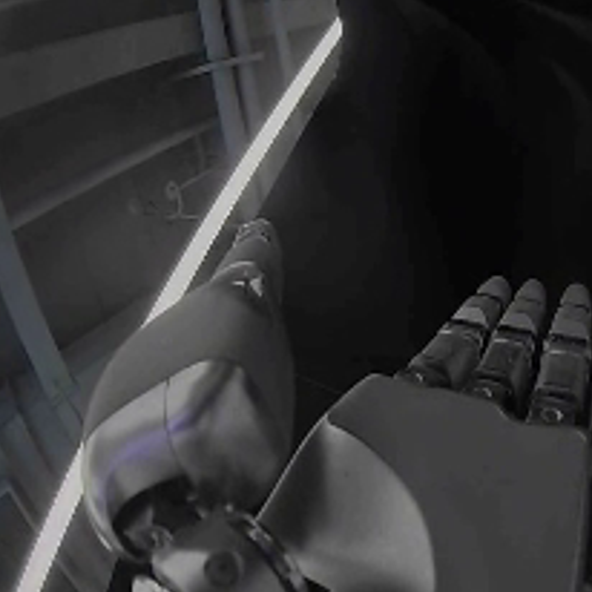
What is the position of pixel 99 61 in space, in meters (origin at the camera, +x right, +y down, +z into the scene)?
(-1.056, -0.872, 1.735)

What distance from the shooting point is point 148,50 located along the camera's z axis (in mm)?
1861

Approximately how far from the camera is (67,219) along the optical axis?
2.22 m

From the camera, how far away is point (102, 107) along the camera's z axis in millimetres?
1977

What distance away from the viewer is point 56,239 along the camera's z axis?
2.21 m

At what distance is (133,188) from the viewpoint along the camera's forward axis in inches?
93.18

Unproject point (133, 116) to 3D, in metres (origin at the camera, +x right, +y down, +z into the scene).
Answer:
(-0.975, -0.770, 2.090)

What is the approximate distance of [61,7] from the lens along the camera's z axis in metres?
1.67

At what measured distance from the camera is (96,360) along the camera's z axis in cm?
223.2

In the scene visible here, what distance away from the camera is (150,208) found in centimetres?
244.5

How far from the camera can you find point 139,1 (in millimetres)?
1891

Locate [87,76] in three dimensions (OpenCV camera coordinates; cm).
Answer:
(-110.2, -80.3, 172.6)
